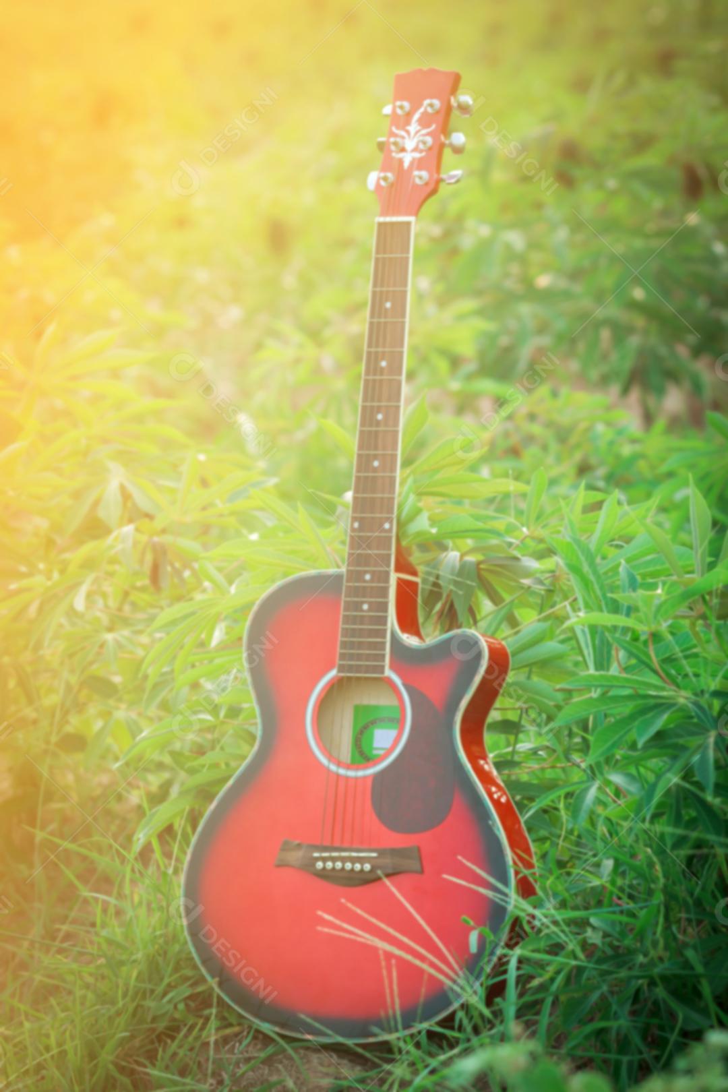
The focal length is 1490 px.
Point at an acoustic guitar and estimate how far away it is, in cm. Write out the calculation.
Position in the image: (366, 731)
Endpoints: (340, 1039), (418, 75)
Size in pixels = √((418 - 340)² + (1039 - 75)²) = 967 px
Real size ≈ 97.2 cm
Distance = focal length × real size / size in pixels = 1490 × 97.2 / 967 = 149.8 cm
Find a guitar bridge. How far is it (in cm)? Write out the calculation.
Position in the image: (348, 861)
Endpoints: (275, 859), (421, 864)
Size in pixels = √((421 - 275)² + (864 - 859)²) = 146 px
Real size ≈ 14.5 cm
Distance = focal length × real size / size in pixels = 1490 × 14.5 / 146 = 148.0 cm
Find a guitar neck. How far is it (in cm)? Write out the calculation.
Position in the image: (377, 456)
Endpoints: (360, 672), (396, 216)
Size in pixels = √((396 - 360)² + (672 - 216)²) = 457 px
Real size ≈ 50.1 cm
Distance = focal length × real size / size in pixels = 1490 × 50.1 / 457 = 163.3 cm
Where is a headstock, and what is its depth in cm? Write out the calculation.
Position in the image: (417, 140)
Endpoints: (395, 215), (439, 69)
Size in pixels = √((439 - 395)² + (215 - 69)²) = 152 px
Real size ≈ 17.7 cm
Distance = focal length × real size / size in pixels = 1490 × 17.7 / 152 = 173.5 cm
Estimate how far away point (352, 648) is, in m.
1.546
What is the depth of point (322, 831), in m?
1.499
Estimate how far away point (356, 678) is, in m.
1.558
